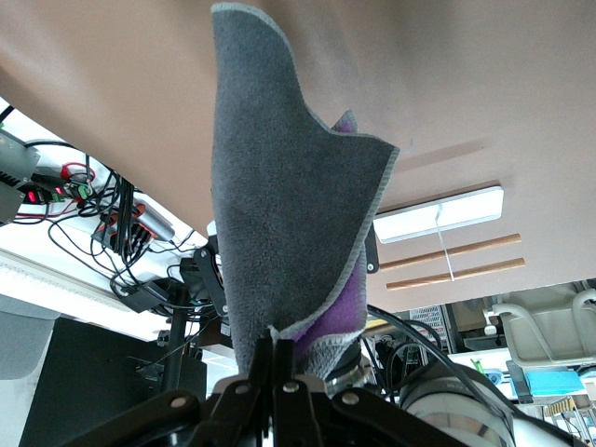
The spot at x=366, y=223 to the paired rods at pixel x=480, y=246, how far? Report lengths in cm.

64.4

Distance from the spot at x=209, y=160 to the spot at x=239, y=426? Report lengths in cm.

47.7

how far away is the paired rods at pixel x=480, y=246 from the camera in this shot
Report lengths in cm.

73.4

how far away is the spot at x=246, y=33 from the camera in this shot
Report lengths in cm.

22.5

